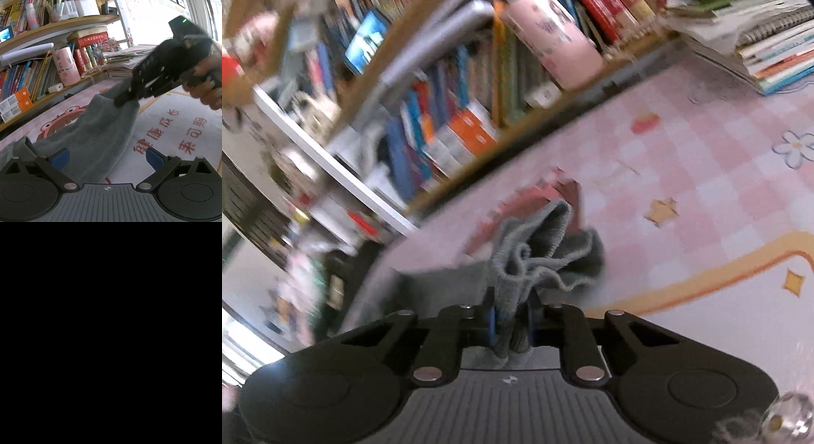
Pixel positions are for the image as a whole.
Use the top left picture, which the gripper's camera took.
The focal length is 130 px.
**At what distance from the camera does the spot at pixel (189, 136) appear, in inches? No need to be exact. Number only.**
7

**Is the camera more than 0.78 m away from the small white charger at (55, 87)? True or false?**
False

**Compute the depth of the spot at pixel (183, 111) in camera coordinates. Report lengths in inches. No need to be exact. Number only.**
9

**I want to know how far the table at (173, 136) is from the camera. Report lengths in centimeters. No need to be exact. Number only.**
19

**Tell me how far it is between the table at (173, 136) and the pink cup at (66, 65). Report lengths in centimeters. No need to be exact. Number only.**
45

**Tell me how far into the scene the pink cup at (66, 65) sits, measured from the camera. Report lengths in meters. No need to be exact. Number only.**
0.47

